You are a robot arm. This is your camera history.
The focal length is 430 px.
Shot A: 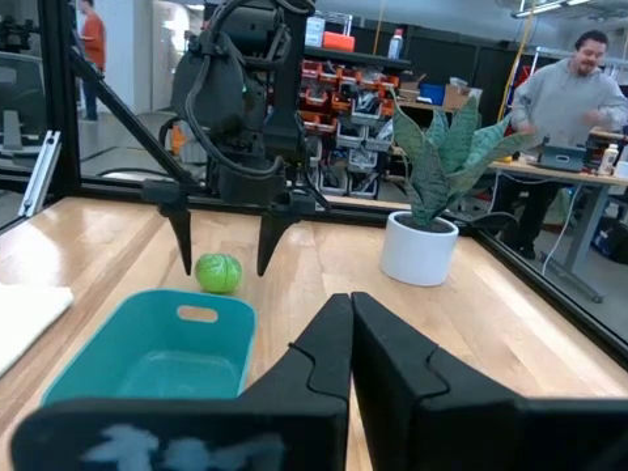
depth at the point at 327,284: 54.4 centimetres
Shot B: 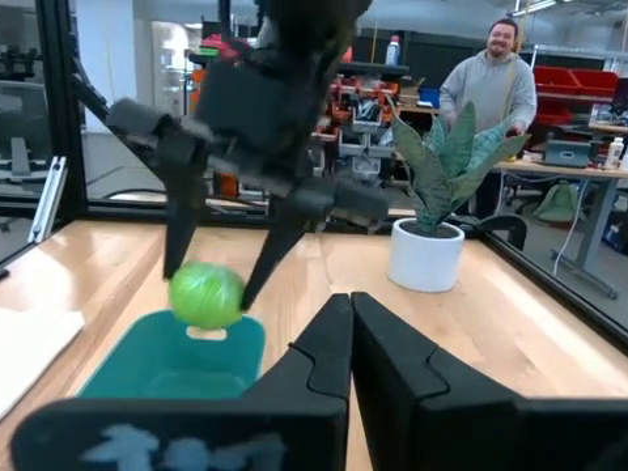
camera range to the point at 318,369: 6.5 centimetres
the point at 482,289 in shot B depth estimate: 59.5 centimetres
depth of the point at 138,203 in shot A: 74.5 centimetres
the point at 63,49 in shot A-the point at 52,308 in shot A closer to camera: the point at 52,308 in shot A
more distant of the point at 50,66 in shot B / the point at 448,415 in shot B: the point at 50,66 in shot B
